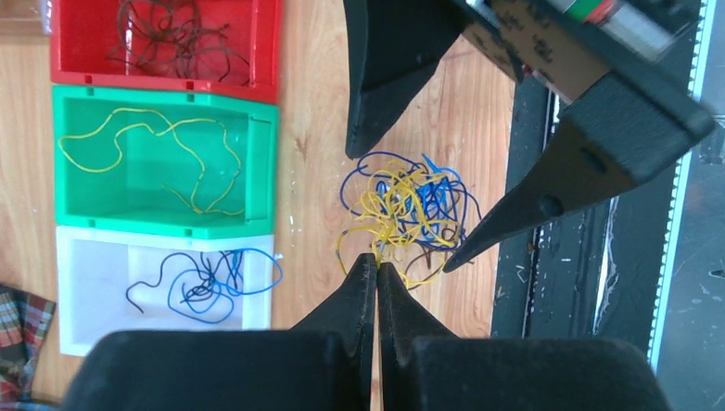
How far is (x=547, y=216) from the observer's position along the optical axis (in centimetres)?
12.0

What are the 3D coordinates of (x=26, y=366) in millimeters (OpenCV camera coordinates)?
(-379, 182, 458)

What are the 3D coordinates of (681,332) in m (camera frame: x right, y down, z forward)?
(0.316, 0.126, 0.376)

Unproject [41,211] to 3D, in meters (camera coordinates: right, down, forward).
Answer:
(-0.352, 0.006, 0.449)

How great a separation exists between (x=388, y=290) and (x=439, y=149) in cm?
30.1

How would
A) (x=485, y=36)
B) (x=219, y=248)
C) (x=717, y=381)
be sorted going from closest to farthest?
(x=485, y=36)
(x=219, y=248)
(x=717, y=381)

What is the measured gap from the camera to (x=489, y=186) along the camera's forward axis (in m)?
0.388

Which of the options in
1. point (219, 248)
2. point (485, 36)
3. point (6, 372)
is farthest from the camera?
point (6, 372)

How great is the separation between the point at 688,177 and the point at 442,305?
0.863ft

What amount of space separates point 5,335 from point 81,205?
21.5 cm

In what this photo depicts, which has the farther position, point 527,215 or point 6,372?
point 6,372

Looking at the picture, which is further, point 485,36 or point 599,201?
point 485,36

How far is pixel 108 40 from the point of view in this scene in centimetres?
38.5

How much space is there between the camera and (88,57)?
36.6cm

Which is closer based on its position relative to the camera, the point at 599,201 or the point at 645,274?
the point at 599,201

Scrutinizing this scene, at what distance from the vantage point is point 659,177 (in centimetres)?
36.3

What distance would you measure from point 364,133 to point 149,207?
0.318 metres

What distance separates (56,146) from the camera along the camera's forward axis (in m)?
0.350

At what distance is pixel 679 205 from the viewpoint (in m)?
0.365

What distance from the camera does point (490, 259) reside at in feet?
1.294

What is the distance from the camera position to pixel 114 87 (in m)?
0.343

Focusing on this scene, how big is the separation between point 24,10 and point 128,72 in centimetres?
12.7

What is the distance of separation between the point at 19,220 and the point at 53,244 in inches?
1.81
